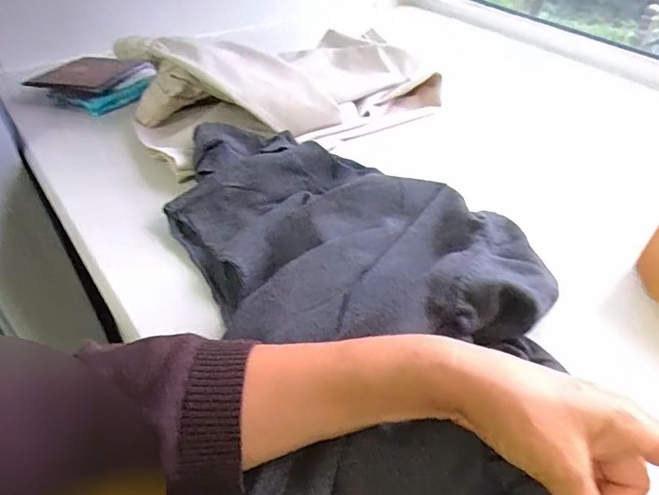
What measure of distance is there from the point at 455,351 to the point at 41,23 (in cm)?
67.9

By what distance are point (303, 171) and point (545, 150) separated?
16.72 inches

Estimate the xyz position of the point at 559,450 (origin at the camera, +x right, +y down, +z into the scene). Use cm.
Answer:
(10.9, 9.6, 23.0)

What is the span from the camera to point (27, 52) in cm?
73.6

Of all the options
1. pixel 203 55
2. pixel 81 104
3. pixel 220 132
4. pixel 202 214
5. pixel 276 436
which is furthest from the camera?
pixel 81 104

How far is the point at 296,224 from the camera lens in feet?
1.366

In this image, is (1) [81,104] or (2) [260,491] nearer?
(2) [260,491]

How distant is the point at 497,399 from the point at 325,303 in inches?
5.79

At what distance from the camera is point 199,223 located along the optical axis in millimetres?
461

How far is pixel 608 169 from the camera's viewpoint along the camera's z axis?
73.2cm

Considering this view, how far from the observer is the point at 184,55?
59.9cm

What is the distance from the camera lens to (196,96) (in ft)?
1.980

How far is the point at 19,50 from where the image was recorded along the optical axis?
0.743m

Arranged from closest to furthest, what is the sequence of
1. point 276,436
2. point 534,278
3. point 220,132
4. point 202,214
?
point 276,436 < point 534,278 < point 202,214 < point 220,132

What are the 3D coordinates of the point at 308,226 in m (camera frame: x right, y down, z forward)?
(-0.017, -0.017, 0.403)

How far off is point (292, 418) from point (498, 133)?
22.51 inches

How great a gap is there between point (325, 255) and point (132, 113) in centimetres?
41.4

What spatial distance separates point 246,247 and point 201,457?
0.619 feet

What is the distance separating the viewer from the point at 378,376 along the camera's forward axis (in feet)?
0.854

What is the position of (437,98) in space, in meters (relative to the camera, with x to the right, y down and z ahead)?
(0.150, -0.207, 0.671)

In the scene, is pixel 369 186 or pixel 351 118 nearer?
pixel 369 186

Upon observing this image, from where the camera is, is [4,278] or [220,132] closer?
[220,132]

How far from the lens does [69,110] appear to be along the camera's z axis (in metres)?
0.682
